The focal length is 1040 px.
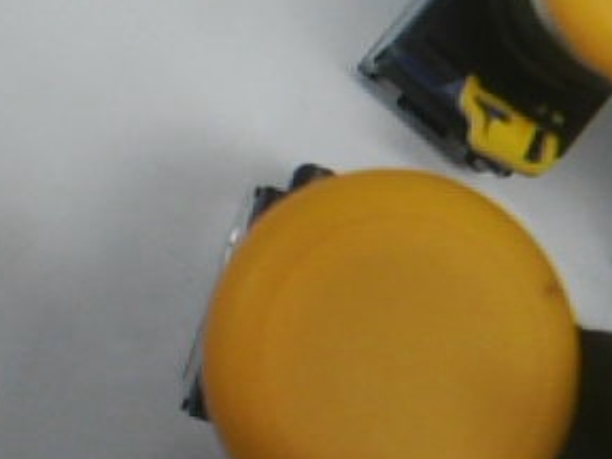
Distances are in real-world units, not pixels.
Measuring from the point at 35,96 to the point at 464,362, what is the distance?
0.098 meters

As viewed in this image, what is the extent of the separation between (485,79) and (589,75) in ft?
0.076

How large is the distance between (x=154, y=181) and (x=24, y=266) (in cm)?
2.6

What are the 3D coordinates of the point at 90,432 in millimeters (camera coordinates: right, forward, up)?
(-36, 174, -34)

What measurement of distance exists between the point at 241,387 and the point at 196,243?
3.00 inches

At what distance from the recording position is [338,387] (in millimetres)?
105

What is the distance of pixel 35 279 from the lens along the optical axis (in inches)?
6.83

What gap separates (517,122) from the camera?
152 mm

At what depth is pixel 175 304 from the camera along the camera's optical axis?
178mm

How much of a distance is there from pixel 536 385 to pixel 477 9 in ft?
0.204

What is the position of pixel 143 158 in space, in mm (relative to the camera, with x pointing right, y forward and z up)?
(-28, 178, 12)

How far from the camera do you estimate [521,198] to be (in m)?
0.191

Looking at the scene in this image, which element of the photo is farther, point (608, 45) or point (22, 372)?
point (22, 372)

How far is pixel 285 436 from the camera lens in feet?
0.339

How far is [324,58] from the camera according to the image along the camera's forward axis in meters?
0.184

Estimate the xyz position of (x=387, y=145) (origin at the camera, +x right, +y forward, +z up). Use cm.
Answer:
(1.4, 18.6, 1.5)

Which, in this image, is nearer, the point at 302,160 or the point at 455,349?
the point at 455,349

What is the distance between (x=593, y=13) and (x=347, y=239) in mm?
36

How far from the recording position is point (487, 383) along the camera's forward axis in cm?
10.7

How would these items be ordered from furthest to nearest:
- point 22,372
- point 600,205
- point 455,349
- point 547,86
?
point 600,205 > point 22,372 > point 547,86 > point 455,349

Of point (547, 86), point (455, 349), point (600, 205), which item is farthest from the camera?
point (600, 205)

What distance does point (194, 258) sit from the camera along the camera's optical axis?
0.179 m

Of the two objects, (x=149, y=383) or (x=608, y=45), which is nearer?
(x=608, y=45)
